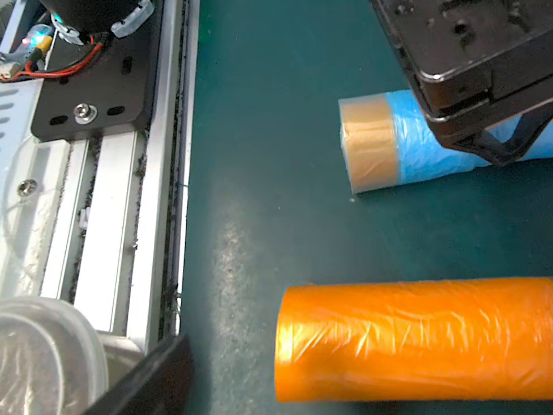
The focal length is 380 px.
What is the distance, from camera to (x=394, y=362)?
159 mm

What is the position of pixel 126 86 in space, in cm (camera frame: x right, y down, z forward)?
(-9.8, -7.8, 27.7)

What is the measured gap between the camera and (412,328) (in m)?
0.159

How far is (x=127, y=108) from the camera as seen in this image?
27.0 cm

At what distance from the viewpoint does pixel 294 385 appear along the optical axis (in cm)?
16.7

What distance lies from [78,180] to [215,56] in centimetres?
11.8

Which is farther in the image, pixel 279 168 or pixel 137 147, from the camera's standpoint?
pixel 137 147

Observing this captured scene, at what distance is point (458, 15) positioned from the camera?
9.9cm

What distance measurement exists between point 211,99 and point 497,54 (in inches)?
8.58

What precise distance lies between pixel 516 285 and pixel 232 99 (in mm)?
209

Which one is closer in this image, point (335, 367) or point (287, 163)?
point (335, 367)

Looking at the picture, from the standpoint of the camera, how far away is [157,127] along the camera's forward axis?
0.273 m

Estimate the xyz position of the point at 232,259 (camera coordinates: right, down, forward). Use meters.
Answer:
(-0.022, 0.025, 0.233)

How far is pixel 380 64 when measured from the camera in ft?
0.851

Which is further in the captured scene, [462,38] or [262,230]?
[262,230]

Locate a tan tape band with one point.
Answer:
(371, 145)

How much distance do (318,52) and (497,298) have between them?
0.652ft

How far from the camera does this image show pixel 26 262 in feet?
0.835
